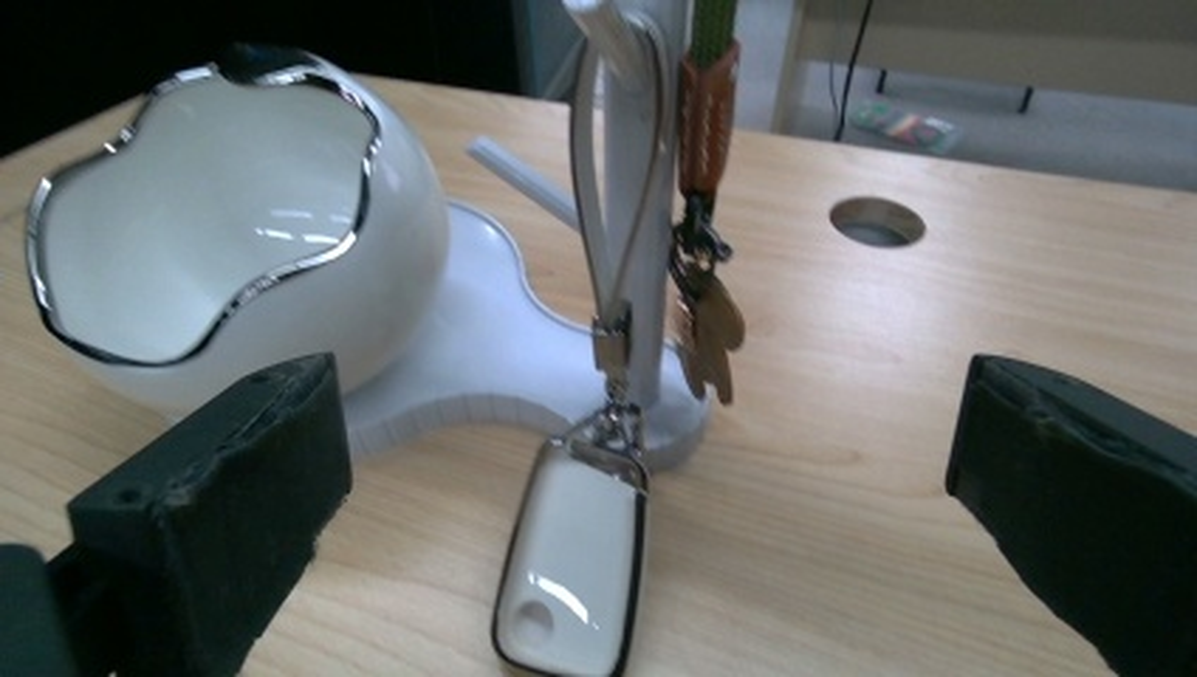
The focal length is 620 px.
With y pointing up, when moving the mouse from the brown tag at (710, 88) to the silver key fob, is the vertical offset positive or negative?
=> Negative
With a dark bar growing down from the image's top, would the silver key fob stay uncovered longer than the brown tag at (710, 88)?
=> Yes
